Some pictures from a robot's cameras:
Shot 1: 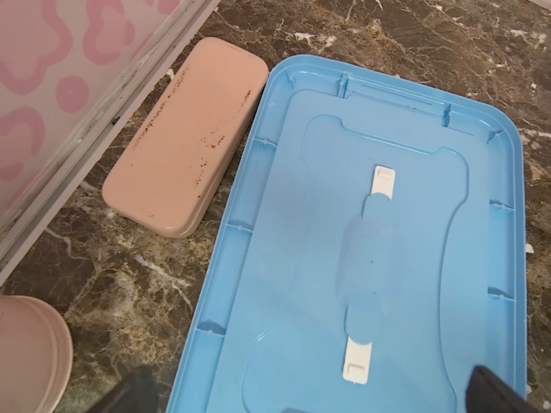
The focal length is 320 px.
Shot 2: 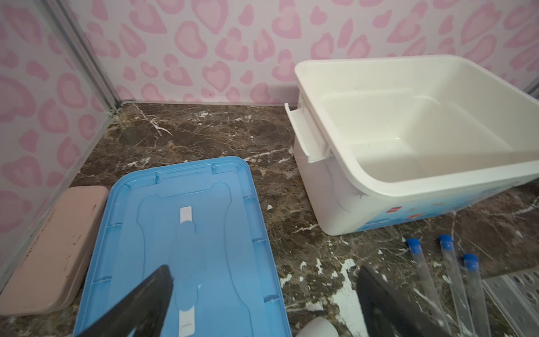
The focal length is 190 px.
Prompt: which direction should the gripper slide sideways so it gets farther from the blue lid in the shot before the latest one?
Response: left

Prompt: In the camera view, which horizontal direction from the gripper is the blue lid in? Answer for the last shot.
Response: left

